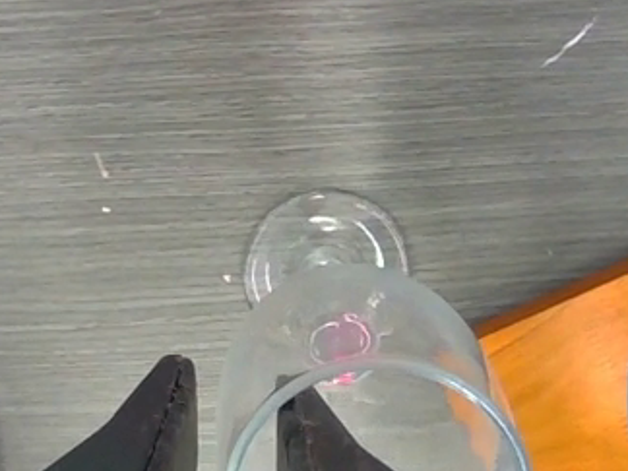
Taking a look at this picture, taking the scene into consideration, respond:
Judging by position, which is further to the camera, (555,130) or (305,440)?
(555,130)

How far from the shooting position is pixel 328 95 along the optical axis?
13.07 inches

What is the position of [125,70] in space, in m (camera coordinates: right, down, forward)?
(-0.075, -0.064, 0.329)

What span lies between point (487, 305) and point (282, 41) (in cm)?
13.3

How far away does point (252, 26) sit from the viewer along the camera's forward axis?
0.328 meters

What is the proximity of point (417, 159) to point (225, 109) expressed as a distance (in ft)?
0.256

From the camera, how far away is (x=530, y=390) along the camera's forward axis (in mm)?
328

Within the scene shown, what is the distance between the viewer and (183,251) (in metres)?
0.338

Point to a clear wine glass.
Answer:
(363, 388)

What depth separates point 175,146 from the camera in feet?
1.092

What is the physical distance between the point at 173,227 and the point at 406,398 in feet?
0.715

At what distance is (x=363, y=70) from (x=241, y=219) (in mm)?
75

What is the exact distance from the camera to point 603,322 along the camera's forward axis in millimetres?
325

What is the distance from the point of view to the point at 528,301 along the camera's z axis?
34.4cm

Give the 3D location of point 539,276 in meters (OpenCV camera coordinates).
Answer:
(0.090, 0.017, 0.343)

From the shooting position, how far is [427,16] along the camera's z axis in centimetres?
32.9

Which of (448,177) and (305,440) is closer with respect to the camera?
(305,440)
